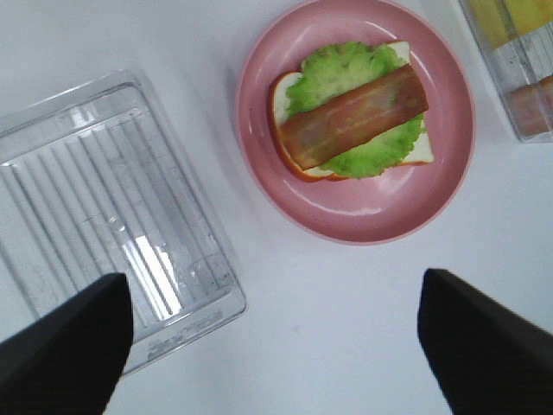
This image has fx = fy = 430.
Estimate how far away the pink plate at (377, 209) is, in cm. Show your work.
True size ≈ 20.2 cm
Opposite edges: (237, 121), (473, 121)
Size in the image = 473 - 237 = 236 px
Distance from the camera = focal length × true size / size in the image = 430 × 20.2 / 236 = 36.8 cm
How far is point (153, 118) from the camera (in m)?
0.351
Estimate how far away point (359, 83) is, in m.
0.353
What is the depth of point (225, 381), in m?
0.359
